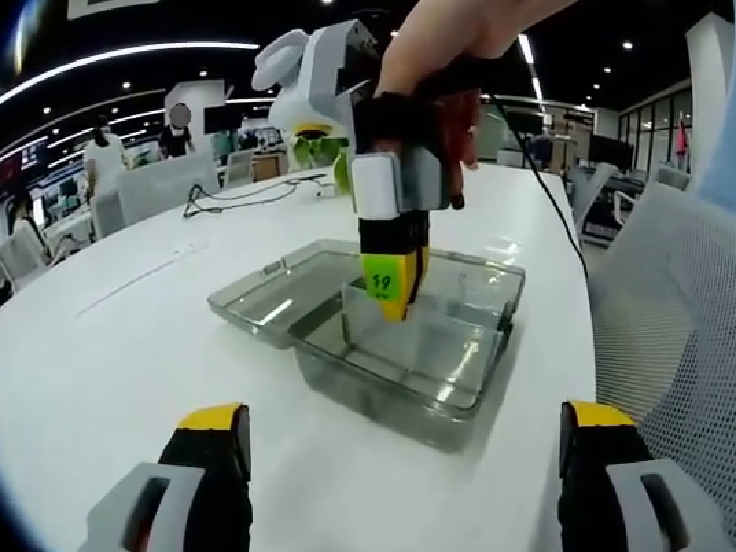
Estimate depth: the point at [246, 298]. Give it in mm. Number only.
243
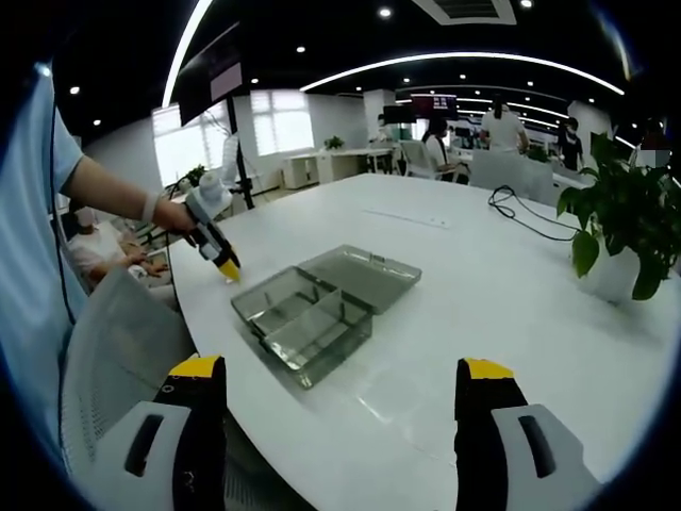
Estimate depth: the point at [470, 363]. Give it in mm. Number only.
98
